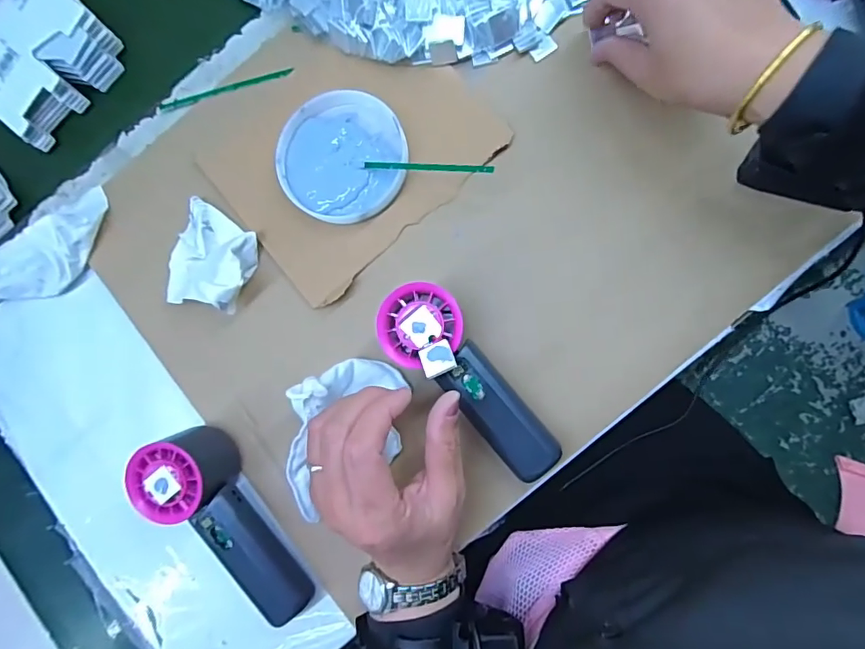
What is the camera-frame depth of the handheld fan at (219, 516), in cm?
36.4
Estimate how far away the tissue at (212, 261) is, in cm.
38.7
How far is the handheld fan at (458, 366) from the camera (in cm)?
33.8
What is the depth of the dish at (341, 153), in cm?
38.9
